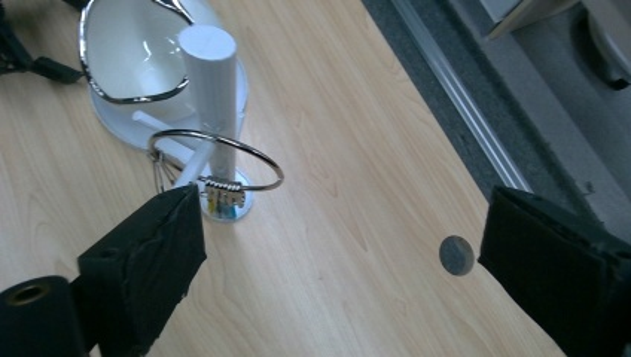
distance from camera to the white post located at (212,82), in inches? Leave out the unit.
5.0
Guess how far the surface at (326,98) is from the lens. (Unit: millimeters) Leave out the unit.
421
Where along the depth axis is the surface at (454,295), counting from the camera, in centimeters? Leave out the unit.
38.6
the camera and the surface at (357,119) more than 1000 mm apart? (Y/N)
N
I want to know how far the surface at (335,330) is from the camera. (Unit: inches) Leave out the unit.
13.5
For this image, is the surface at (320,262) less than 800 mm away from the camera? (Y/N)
Y
